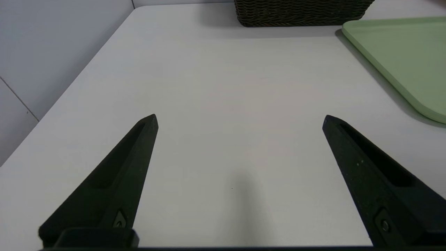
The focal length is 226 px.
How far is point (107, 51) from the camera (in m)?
0.389
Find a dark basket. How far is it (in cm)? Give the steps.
Position in the image: (299, 14)
Opposite edges: (236, 13), (364, 13)
Size in the image = 364 − 236 = 128 px
Actual size ≈ 23.6 cm
Depth = focal length × actual size ÷ size in the image = 226 × 23.6 ÷ 128 = 41.7 cm
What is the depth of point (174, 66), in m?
0.344
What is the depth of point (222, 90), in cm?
29.5
